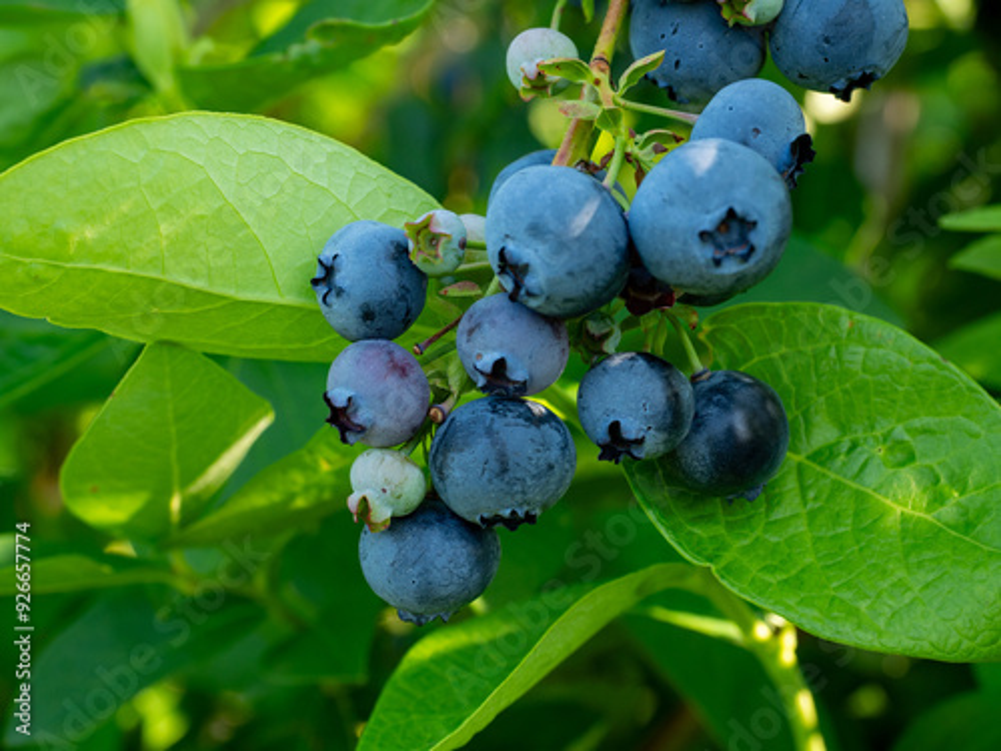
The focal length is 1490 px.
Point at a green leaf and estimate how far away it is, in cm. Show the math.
Pixel: (161, 443)
Endpoints: (83, 519), (233, 377)
Apparent size = √((233 - 83)² + (519 - 377)²) = 207 px
Physical size ≈ 2.6 cm
Depth = focal length × physical size / apparent size = 1490 × 2.6 / 207 = 18.7 cm
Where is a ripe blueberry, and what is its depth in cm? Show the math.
Pixel: (711, 219)
Endpoints: (637, 251), (785, 187)
Apparent size = √((785 - 637)² + (251 - 187)²) = 161 px
Physical size ≈ 1.5 cm
Depth = focal length × physical size / apparent size = 1490 × 1.5 / 161 = 13.9 cm
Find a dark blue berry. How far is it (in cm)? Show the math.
Pixel: (429, 563)
Endpoints: (363, 569), (499, 555)
Apparent size = √((499 - 363)² + (569 - 555)²) = 137 px
Physical size ≈ 1.4 cm
Depth = focal length × physical size / apparent size = 1490 × 1.4 / 137 = 15.2 cm
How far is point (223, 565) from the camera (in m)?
0.22
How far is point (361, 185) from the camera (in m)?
0.16
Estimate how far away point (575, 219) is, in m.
0.14
